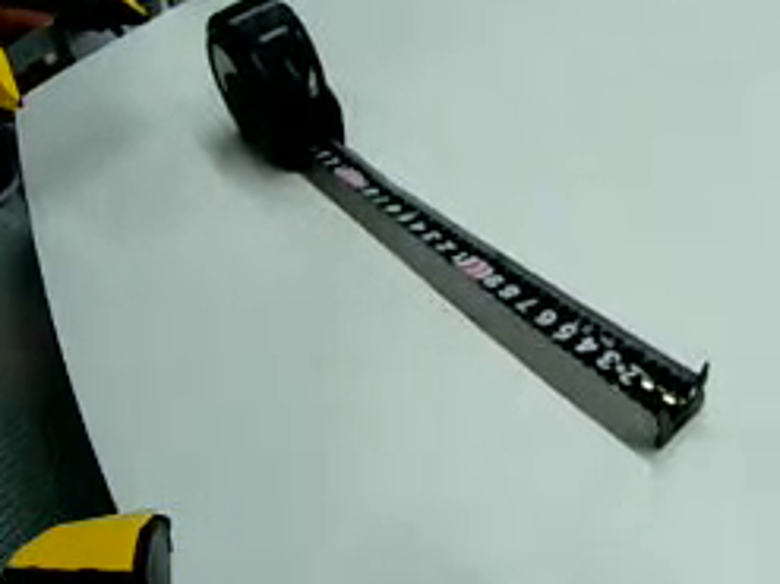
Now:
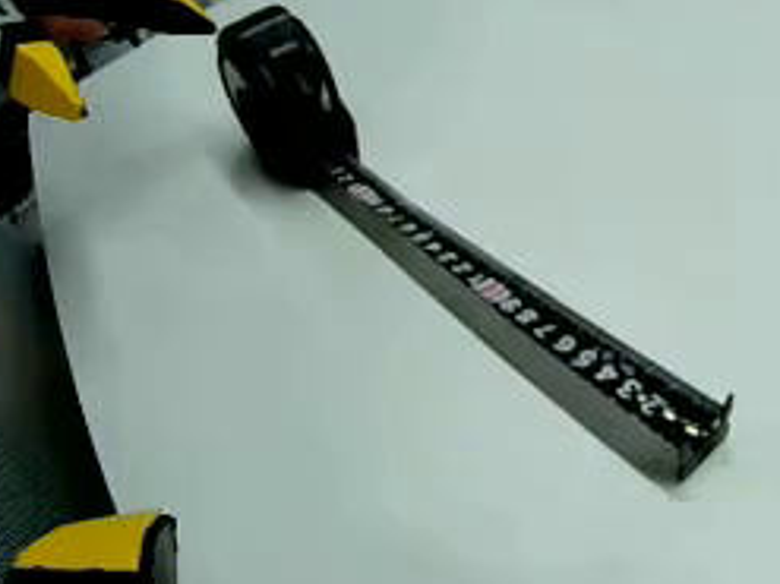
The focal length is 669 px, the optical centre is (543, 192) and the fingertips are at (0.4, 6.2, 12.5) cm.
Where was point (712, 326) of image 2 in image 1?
[697, 307]
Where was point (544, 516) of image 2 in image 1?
[526, 483]
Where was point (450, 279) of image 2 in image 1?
[434, 257]
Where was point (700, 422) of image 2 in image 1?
[677, 391]
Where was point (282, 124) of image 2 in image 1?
[269, 109]
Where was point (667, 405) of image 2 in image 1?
[646, 375]
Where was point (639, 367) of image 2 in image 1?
[618, 339]
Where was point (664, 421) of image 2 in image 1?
[643, 390]
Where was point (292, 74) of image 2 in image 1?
[281, 59]
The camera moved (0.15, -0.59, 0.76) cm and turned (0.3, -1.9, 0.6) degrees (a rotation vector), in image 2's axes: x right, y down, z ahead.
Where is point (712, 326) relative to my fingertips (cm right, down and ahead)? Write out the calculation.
In image 1: (697, 307)
Lens distortion: too large to triangulate
Depth by eye ≈ 23.6 cm
Right of the camera ≈ 6.2 cm
Down from the camera ≈ 4.9 cm
Offset = (right, down, depth) − fingertips = (6.2, 4.9, 23.6) − (0.4, 6.2, 12.5) = (5.8, -1.3, 11.1) cm
Between the fingers? no
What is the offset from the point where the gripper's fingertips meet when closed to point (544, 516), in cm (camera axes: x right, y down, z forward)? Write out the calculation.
In image 1: (526, 483)
Lens distortion: too large to triangulate
Depth by eye ≈ 18.6 cm
Right of the camera ≈ 0.0 cm
Down from the camera ≈ 9.8 cm
Offset = (right, down, depth) − fingertips = (0.0, 9.8, 18.6) − (0.4, 6.2, 12.5) = (-0.4, 3.6, 6.1) cm
Between the fingers? no
